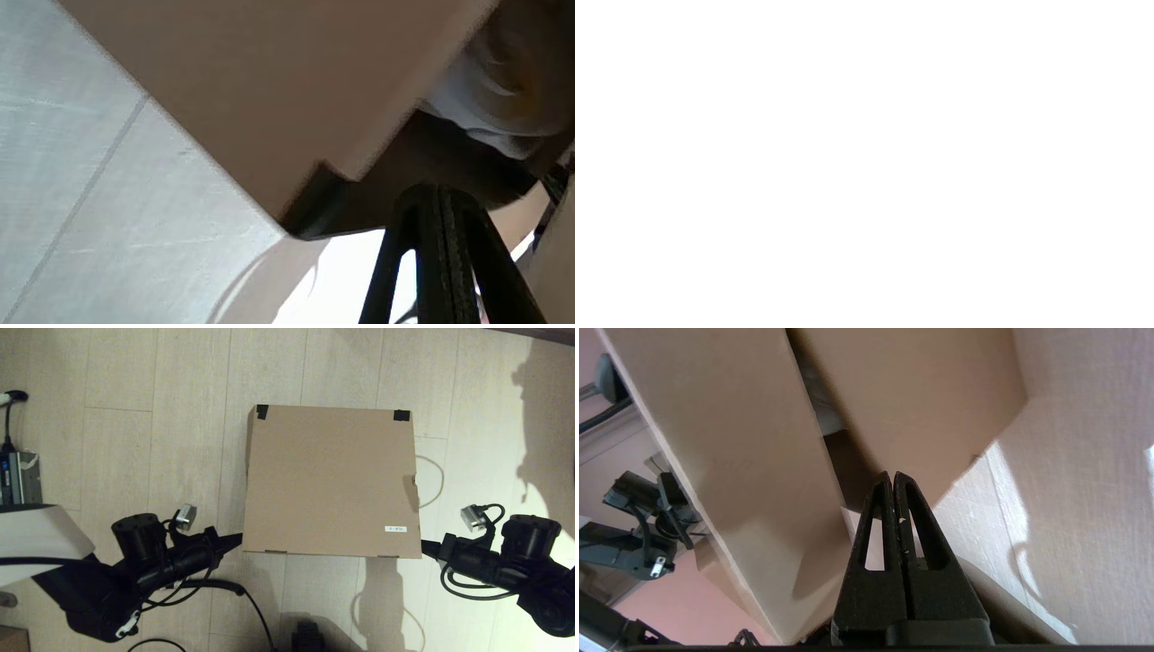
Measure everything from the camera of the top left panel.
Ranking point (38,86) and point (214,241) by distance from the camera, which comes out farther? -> point (214,241)
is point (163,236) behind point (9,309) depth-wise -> yes
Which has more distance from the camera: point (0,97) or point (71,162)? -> point (71,162)
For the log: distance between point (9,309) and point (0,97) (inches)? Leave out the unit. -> 4.3
